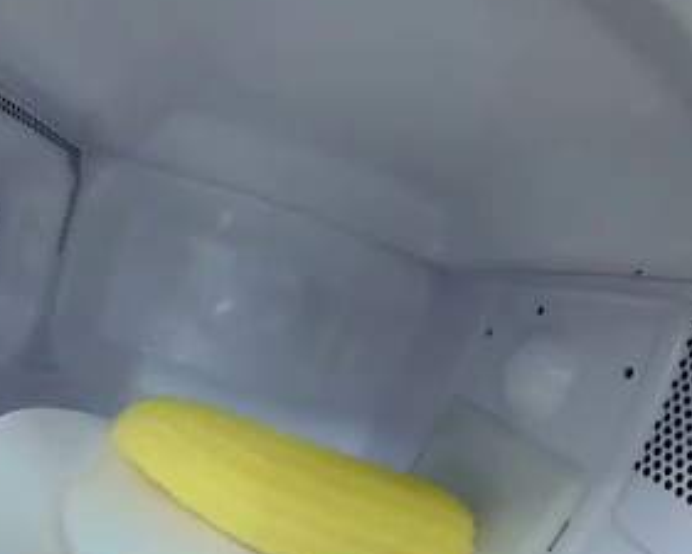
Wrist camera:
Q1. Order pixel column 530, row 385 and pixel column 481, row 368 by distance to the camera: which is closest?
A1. Pixel column 530, row 385.

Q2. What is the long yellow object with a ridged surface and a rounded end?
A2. It looks like an ear of corn.

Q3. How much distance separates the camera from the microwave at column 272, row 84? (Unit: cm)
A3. 15.7 centimetres.

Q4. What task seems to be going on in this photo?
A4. Moving corn into or out of a microwave

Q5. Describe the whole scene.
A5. The camera looks into the pale grey interior of what appears to be a microwave, with patches of small dark vent holes on its walls. A yellow ear of corn lies across the bottom of the view, next to smooth, rounded white shapes at the lower left. No other food is visible inside.

